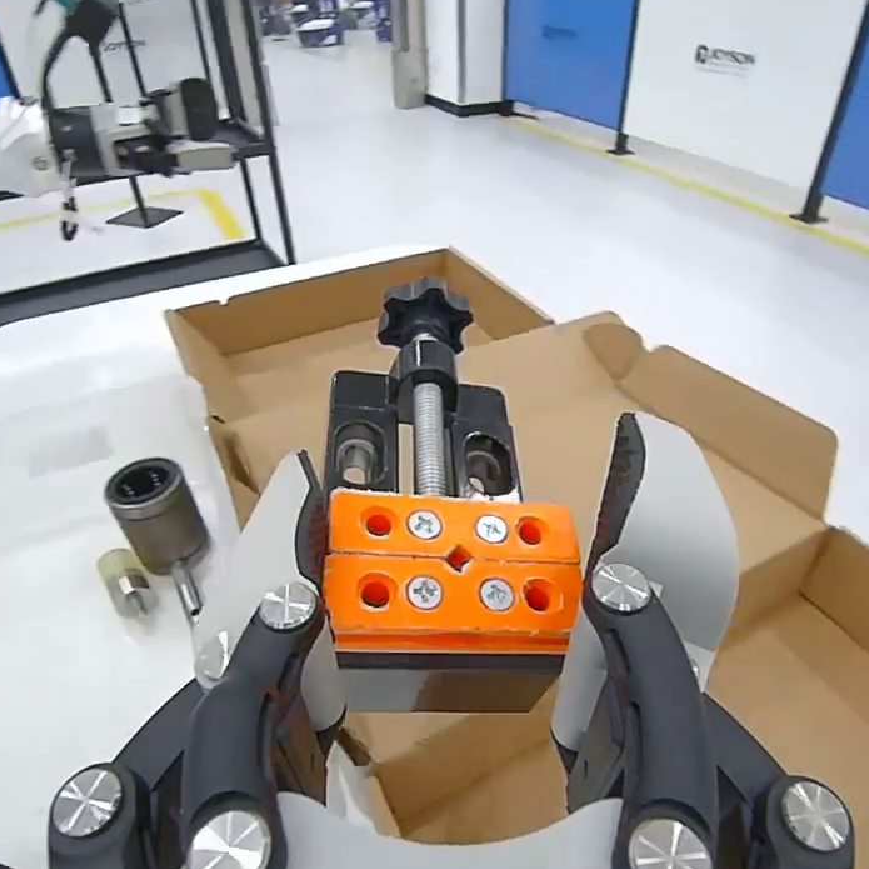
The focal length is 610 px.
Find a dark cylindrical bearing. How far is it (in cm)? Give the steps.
Position in the image: (150, 500)
Edge pixels: (132, 463), (182, 562)
Size in the image = √((182 − 132)² + (562 − 463)²) = 111 px
Physical size ≈ 7.5 cm
Distance from the camera = focal length × physical size / size in the image = 610 × 7.5 / 111 = 41.2 cm
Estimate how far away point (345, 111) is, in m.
4.58
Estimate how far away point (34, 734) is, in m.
0.34
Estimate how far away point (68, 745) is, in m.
0.33
